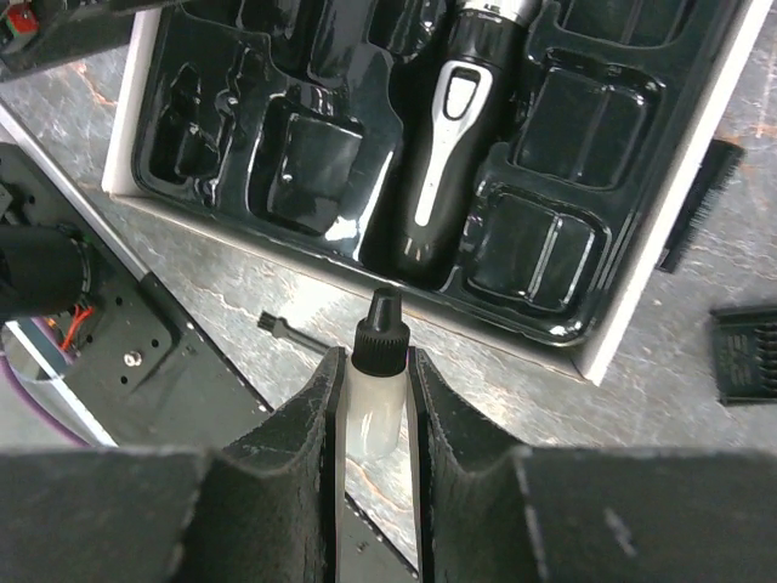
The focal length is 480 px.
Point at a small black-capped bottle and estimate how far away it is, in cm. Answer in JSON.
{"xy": [374, 371], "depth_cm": 13.7}
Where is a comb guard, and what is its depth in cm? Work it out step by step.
Location: (743, 352)
Opposite edges: (743, 306), (743, 403)
Span in the image = 403 - 306 = 97 px
Real span ~ 5.0 cm
Depth = focal length * real span / span in the image = 480 * 5.0 / 97 = 24.7 cm
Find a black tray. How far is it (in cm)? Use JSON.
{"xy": [571, 122], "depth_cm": 20.7}
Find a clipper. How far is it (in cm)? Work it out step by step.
Location: (455, 134)
Opposite edges: (424, 122), (488, 144)
Span in the image = sqrt((488 - 424)**2 + (144 - 122)**2) = 68 px
Real span ~ 3.2 cm
Depth = focal length * real span / span in the image = 480 * 3.2 / 68 = 22.6 cm
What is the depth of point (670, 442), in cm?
25.7
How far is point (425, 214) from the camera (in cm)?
23.4
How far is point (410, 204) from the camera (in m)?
0.23
